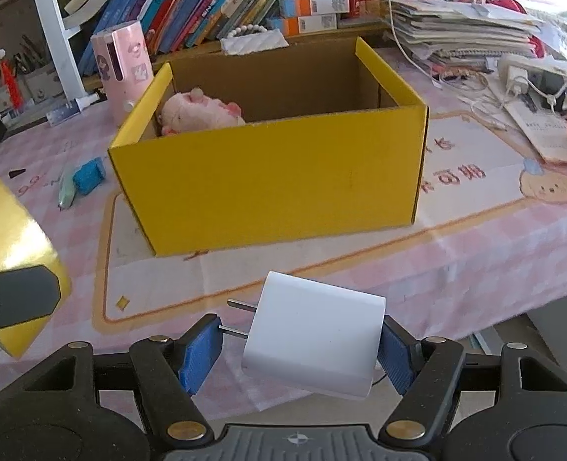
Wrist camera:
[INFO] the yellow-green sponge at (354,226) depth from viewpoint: no yellow-green sponge in this image
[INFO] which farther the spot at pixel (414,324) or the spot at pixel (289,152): the spot at pixel (414,324)
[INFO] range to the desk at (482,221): 0.323 meters
